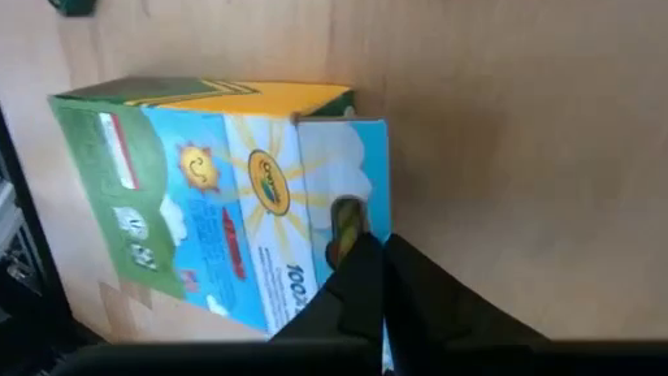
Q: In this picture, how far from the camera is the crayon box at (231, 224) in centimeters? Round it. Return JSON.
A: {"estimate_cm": 11}
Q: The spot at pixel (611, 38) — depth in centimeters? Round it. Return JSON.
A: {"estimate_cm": 8}
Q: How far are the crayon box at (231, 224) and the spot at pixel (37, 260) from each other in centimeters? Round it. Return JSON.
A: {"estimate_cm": 24}
